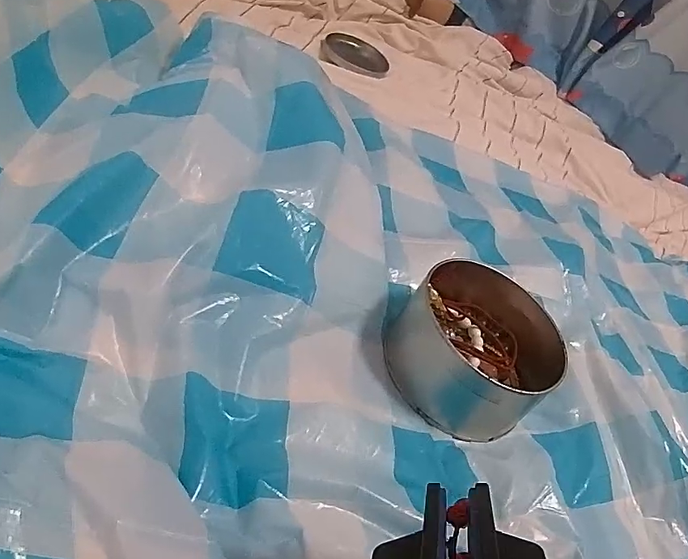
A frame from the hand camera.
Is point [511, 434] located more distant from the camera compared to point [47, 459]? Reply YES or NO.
YES

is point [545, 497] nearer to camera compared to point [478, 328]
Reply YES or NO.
YES

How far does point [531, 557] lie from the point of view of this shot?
~8.2 centimeters

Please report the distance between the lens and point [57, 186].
~22.4 centimeters

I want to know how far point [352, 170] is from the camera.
~31.3 centimeters

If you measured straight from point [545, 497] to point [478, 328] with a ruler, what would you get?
~11.4 centimeters

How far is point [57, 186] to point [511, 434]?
~28.9 centimeters

